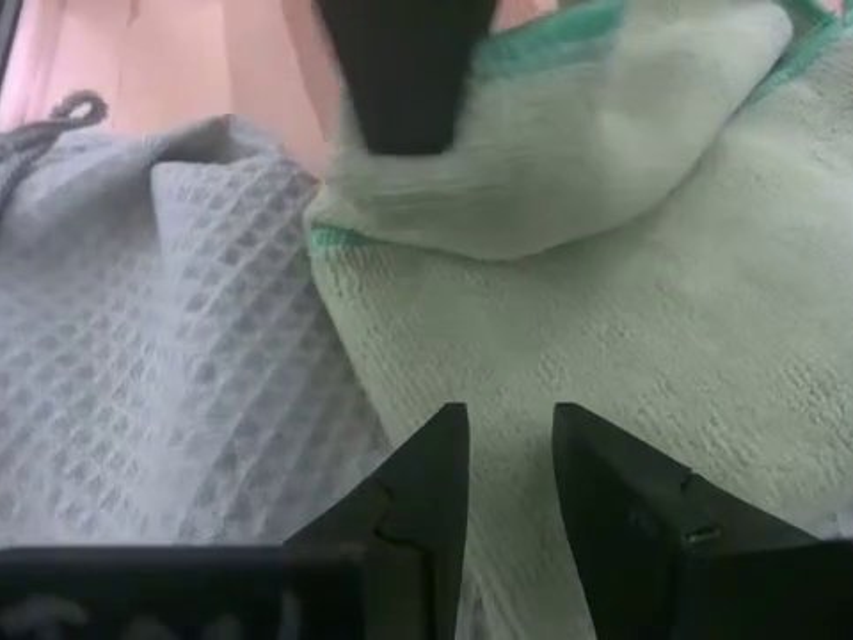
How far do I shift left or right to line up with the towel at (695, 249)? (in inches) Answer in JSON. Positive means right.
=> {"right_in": 2.0}
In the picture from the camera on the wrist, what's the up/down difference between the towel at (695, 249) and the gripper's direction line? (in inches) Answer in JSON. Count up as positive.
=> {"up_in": 0.8}
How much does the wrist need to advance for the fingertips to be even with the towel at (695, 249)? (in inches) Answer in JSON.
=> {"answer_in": 2.0}
